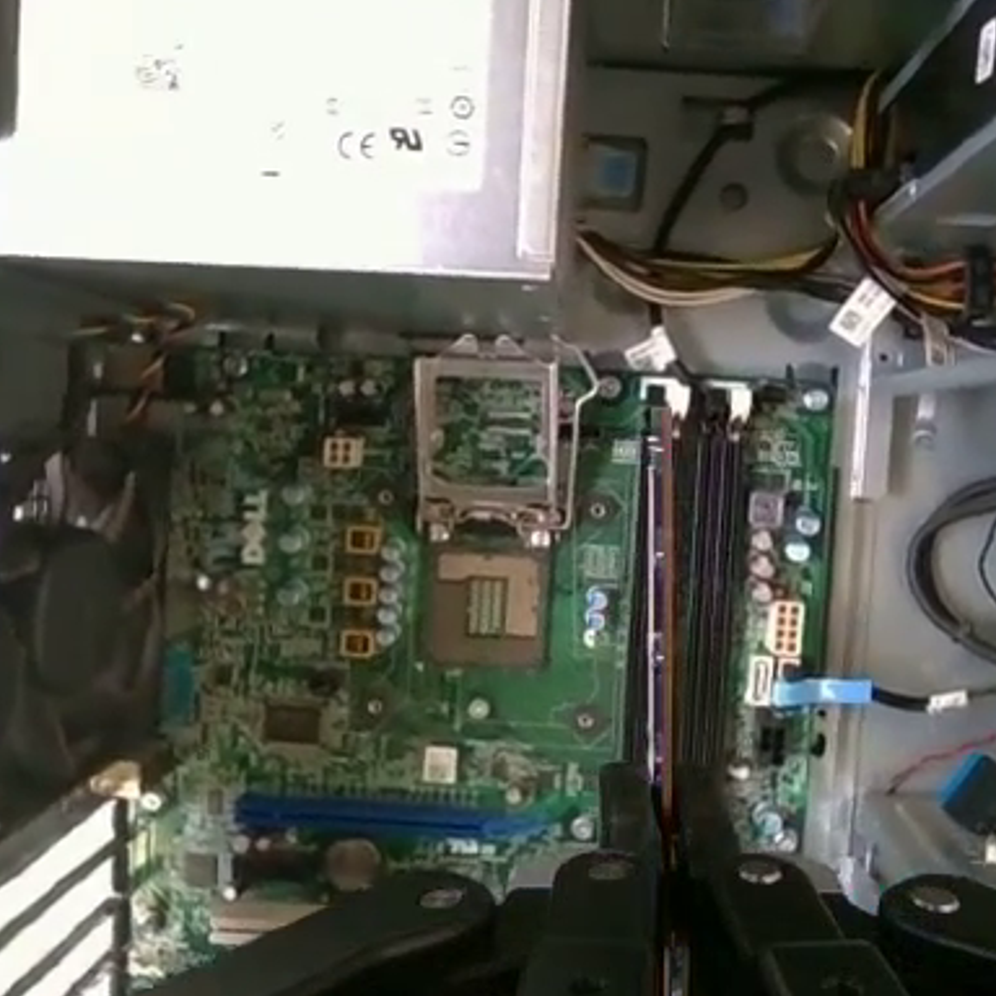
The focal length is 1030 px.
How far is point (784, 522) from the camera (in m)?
0.359
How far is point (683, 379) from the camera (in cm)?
35.3
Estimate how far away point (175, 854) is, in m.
0.369
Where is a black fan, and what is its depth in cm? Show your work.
Position in the image: (9, 566)
Edge pixels: (1, 834), (14, 453)
Span in the image = √((14 - 1)² + (834 - 453)²) = 381 px
True span ≈ 8.6 cm
Distance = focal length · true span / span in the image = 1030 · 8.6 / 381 = 23.2 cm
